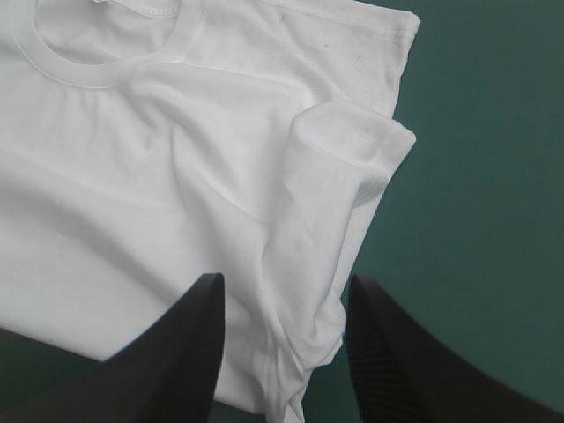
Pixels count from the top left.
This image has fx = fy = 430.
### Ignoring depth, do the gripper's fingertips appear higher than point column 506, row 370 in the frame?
yes

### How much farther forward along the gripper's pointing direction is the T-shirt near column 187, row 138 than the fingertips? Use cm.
23.3

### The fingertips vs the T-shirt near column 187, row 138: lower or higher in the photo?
lower

